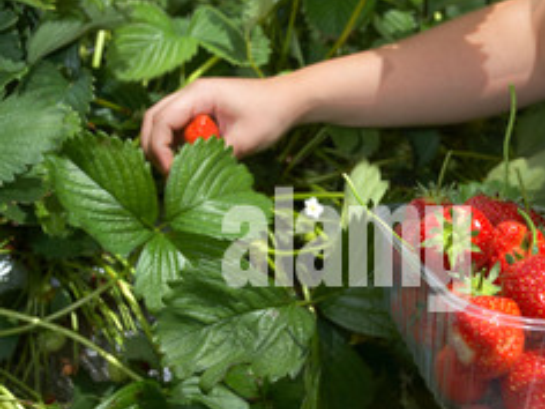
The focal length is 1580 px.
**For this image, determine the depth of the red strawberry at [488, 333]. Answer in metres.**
Around 0.778 m.

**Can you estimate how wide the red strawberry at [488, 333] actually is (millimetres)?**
The red strawberry at [488, 333]: about 36 mm.

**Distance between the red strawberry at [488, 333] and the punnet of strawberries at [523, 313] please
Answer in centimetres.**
The distance is about 2.2 cm.

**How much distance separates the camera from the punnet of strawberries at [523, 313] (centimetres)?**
The camera is 78.5 cm from the punnet of strawberries at [523, 313].

